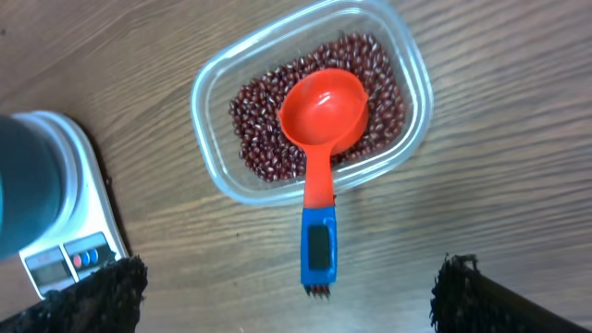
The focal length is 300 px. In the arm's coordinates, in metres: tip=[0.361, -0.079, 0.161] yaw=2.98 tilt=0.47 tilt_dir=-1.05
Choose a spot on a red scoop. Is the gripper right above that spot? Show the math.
Red scoop: pixel (318, 120)
Spot straight below the gripper: (340, 212)
Error right in the picture ≈ -0.026 m
Error up in the picture ≈ 0.060 m
Picture right, in the arm's axes = (cos(yaw), sin(yaw)) = (cos(2.98), sin(2.98)) = (-0.987, 0.161)
Picture up, in the arm's axes = (-sin(yaw), cos(yaw)) = (-0.161, -0.987)
Move = error right × picture right + error up × picture up = -0.026 × (-0.987, 0.161) + 0.060 × (-0.161, -0.987) = (0.016, -0.063) m
Goal = tip + move = (0.361, -0.079) + (0.016, -0.063) = (0.377, -0.142) m
Distance to move = √(0.016² + (-0.063)²) = 0.065 m
Lined up (within 0.02 m)? 0.065 ≥ 0.02, so no
